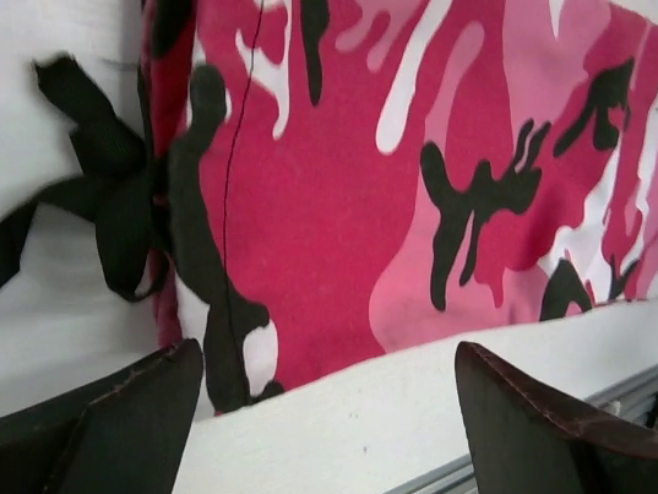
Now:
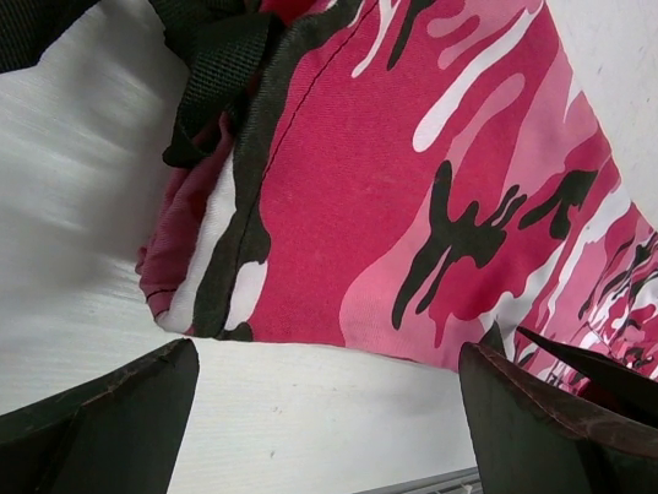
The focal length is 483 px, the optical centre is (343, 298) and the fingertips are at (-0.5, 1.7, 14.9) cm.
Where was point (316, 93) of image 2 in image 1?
[240, 173]
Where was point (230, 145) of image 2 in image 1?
[174, 265]
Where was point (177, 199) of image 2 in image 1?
[160, 319]
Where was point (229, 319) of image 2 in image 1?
[252, 387]
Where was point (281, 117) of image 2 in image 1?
[209, 216]
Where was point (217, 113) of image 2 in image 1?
[144, 254]
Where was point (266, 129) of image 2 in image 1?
[199, 234]
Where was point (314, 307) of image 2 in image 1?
[339, 333]
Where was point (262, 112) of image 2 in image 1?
[185, 226]
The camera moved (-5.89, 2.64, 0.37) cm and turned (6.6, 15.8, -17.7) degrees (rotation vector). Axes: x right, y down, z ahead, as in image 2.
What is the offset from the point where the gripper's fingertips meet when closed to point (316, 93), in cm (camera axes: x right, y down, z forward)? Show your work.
In image 1: (240, 173)
Lens distortion: small
With the camera's turn undone = (240, 173) rotated by (-6.6, -15.8, 17.7) degrees = (135, 174)
Parallax in x = 135 - 316 = -181 px
Pixels from centre = 135 - 343 = -208 px
Depth = (focal length * move right - pixels from centre * move ahead) / parallax = (483 * (-5.89) - (-208) * 0.37) / (-181) = (-2844.87 - (-76.96)) / (-181) = -2767.91 / (-181) = 15.3 cm
Right of the camera = (x - centre x) * depth / focal length = (316 - 343) * 15.3 / 483 = -0.9 cm
Down from the camera = (y - centre y) * depth / focal length = (93 - 298) * 15.3 / 483 = -6.5 cm
From the fingertips = (right, down, depth) - fingertips = (-0.9, -6.5, 15.3) - (-0.5, 1.7, 14.9) = (-0.4, -8.2, 0.4) cm
If I closed now, would that point be between the fingertips? no
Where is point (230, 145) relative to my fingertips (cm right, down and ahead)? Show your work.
In image 1: (174, 265)
Lens distortion: small
With the camera's turn undone = (174, 265) rotated by (-6.6, -15.8, 17.7) degrees = (21, 240)
Parallax in x = 21 - 230 = -209 px
Pixels from centre = 21 - 343 = -322 px
Depth = (focal length * move right - pixels from centre * move ahead) / parallax = (483 * (-5.89) - (-322) * 0.37) / (-209) = (-2844.87 - (-119.14)) / (-209) = -2725.73 / (-209) = 13.0 cm
Right of the camera = (x - centre x) * depth / focal length = (230 - 343) * 13.0 / 483 = -3.0 cm
Down from the camera = (y - centre y) * depth / focal length = (145 - 298) * 13.0 / 483 = -4.1 cm
From the fingertips = (right, down, depth) - fingertips = (-3.0, -4.1, 13.0) - (-0.5, 1.7, 14.9) = (-2.5, -5.8, -1.9) cm
If I closed now, would that point be between the fingertips? no
